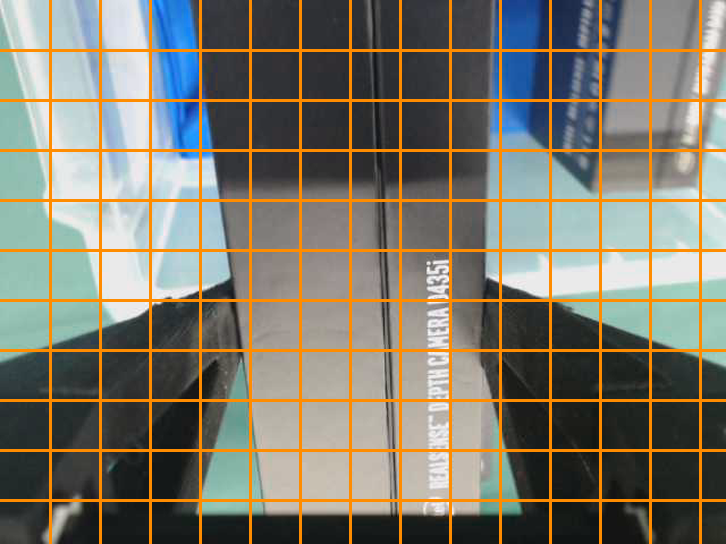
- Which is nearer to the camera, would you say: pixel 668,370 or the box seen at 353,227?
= pixel 668,370
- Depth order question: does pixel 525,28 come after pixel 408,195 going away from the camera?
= Yes.
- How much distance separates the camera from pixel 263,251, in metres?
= 0.146
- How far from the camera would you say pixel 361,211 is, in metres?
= 0.144
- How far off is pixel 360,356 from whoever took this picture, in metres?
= 0.157
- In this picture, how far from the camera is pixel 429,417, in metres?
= 0.164
